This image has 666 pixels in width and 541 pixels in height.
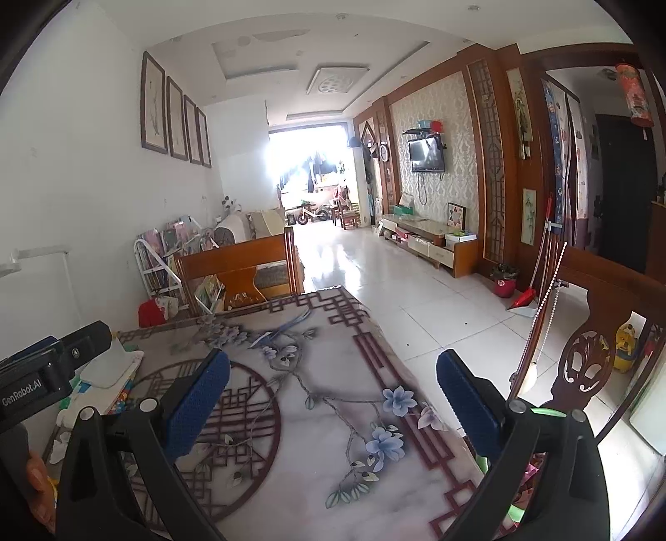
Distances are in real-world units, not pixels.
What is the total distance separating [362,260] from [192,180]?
224.5 cm

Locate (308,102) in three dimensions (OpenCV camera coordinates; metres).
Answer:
(-0.406, -2.921, 3.446)

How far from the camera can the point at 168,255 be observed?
104.2cm

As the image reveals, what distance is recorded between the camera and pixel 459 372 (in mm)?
85

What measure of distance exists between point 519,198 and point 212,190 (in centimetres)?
334.3

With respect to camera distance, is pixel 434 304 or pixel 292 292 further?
pixel 434 304

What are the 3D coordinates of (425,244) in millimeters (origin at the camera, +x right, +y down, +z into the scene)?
(1081, -424, 2870)

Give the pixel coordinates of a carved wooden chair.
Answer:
(587, 366)

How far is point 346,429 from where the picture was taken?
1.125 ft

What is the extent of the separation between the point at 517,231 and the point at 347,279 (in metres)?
1.85

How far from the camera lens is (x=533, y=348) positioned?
0.50 metres

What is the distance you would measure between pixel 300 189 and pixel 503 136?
14.016 ft

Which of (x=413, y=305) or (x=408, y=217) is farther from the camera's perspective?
(x=408, y=217)

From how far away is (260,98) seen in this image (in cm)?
279.2

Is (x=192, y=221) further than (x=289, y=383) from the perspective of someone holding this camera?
Yes

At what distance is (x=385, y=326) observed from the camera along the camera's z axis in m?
1.88

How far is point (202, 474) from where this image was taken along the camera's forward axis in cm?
26.5

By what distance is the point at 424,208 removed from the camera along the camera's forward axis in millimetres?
3358

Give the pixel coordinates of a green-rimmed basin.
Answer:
(545, 412)
